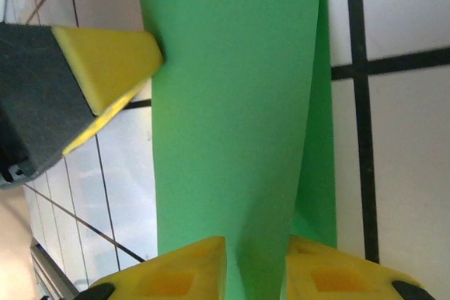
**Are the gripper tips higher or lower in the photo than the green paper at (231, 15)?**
lower

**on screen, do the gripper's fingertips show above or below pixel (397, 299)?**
above

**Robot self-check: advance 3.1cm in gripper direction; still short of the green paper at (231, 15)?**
yep

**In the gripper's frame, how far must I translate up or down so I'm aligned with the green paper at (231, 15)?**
up by 6.3cm

